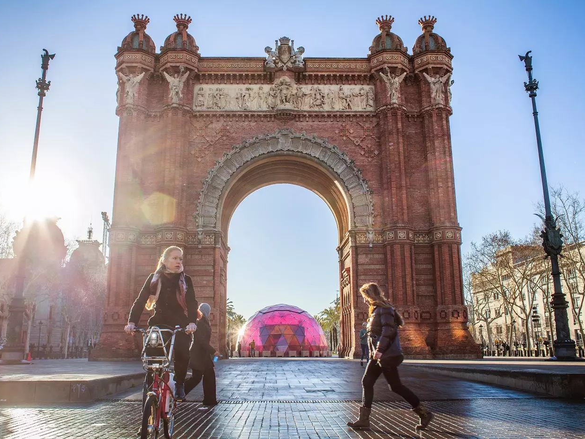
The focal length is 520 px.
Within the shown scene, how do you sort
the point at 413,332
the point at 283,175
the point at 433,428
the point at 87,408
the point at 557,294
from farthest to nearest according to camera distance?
the point at 283,175, the point at 413,332, the point at 557,294, the point at 87,408, the point at 433,428

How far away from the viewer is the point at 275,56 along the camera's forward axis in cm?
2877

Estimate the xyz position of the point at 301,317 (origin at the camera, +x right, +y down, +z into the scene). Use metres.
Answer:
(0.88, 9.95, 53.11)

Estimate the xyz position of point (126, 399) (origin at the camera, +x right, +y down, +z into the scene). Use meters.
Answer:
(-2.86, 3.09, 8.98)

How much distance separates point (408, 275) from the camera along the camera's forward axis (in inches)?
1013

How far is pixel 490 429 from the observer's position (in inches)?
240

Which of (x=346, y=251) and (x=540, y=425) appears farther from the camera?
(x=346, y=251)

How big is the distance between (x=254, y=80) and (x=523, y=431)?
25.5 meters

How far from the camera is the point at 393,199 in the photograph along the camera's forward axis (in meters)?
26.5

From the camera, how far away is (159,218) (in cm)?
2647

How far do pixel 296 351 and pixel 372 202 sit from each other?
25742 millimetres

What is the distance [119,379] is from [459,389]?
6.82 m

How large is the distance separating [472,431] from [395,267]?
19.9 metres

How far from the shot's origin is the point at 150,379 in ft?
16.7

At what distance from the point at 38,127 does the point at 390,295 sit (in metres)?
17.4

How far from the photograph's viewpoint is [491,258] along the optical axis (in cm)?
4297

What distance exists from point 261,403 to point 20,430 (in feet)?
12.0

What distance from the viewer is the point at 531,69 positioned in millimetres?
22590

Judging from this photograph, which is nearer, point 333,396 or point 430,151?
point 333,396

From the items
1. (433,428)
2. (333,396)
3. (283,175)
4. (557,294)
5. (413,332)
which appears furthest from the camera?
(283,175)

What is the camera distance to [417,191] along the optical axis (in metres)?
27.5

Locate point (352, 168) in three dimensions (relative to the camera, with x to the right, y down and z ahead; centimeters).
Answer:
(319, -269, 2774)
